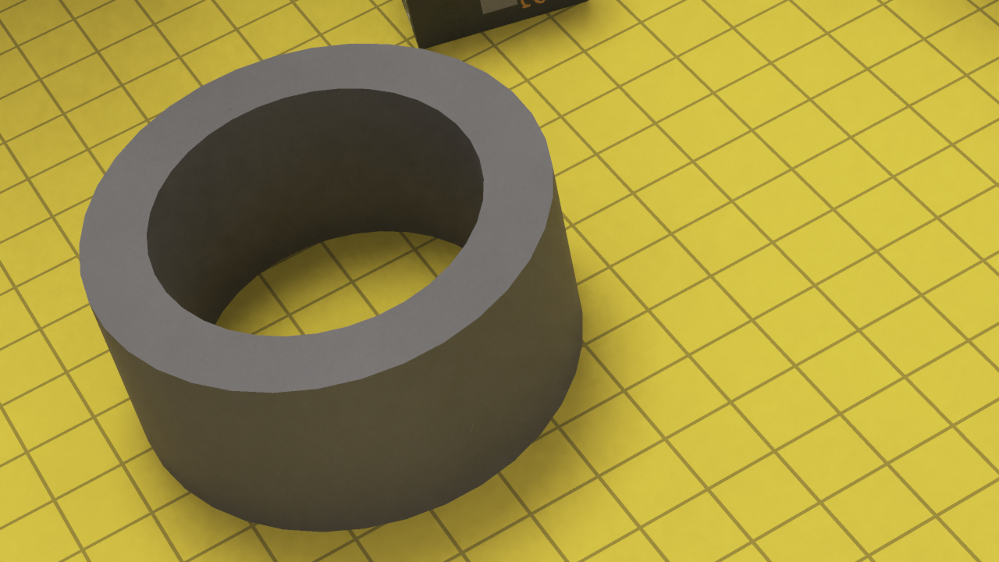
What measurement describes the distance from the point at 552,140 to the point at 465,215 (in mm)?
44

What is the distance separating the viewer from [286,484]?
0.513m

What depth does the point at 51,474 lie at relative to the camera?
548 millimetres

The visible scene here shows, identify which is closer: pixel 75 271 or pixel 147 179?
pixel 147 179

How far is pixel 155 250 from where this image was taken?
53.3cm

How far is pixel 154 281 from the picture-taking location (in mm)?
517

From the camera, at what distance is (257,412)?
49.5 centimetres

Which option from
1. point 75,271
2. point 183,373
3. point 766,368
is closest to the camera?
point 183,373

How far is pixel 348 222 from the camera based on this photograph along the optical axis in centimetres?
58.2

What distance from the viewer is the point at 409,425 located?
1.647 ft

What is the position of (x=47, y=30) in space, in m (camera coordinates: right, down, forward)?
(-0.125, -0.069, 0.659)

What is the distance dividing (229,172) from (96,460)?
74 mm

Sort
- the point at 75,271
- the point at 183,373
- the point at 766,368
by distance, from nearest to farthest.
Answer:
the point at 183,373 < the point at 766,368 < the point at 75,271

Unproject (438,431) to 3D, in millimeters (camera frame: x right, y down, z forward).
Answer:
(-13, 32, 507)

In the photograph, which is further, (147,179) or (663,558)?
(147,179)

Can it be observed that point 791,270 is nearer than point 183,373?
No

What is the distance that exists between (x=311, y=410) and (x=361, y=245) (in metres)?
0.096

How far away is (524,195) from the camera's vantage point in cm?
51.6

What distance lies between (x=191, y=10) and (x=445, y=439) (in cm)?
19.5

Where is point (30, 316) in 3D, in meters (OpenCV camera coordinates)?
(-0.115, 0.009, 0.584)

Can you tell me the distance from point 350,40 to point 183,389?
0.537 feet

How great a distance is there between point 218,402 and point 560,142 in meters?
0.138

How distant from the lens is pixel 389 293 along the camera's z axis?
57.0 cm
